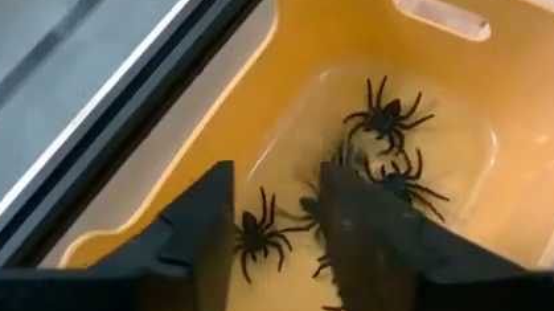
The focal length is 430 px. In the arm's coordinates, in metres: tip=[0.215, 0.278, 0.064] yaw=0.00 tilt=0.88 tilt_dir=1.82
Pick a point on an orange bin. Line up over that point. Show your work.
Orange bin: at (518, 84)
Where the gripper would land: (313, 230)
Gap right in the image: about 0.073 m
Gap up in the image: about 0.036 m
Image right, in the arm's axes = (cos(yaw), sin(yaw)) = (cos(0.00), sin(0.00)) = (1.000, 0.000)
Image up, in the arm's axes = (-sin(yaw), cos(yaw)) = (0.000, 1.000)
Move = gap right * image right + gap up * image up = 0.073 * (1.000, 0.000) + 0.036 * (0.000, 1.000) = (0.073, 0.036) m
New position = tip + move = (0.215, 0.278) + (0.073, 0.036) = (0.288, 0.314) m
Distance to move = sqrt(0.073^2 + 0.036^2) = 0.081 m
Lined up before moving (within 0.02 m)? 0.081 >= 0.02, so no
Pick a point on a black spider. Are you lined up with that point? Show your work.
Black spider: at (257, 236)
Where the gripper would land: (313, 230)
Gap right in the image: about -0.022 m
Gap up in the image: about -0.001 m
Image right, in the arm's axes = (cos(yaw), sin(yaw)) = (cos(0.00), sin(0.00)) = (1.000, 0.000)
Image up, in the arm's axes = (-sin(yaw), cos(yaw)) = (0.000, 1.000)
Move = gap right * image right + gap up * image up = -0.022 * (1.000, 0.000) + (-0.001) * (0.000, 1.000) = (-0.022, -0.001) m
New position = tip + move = (0.215, 0.278) + (-0.022, -0.001) = (0.193, 0.277) m
Distance to move = sqrt((-0.022)^2 + (-0.001)^2) = 0.022 m
Lined up (within 0.02 m)? 0.022 >= 0.02, so no
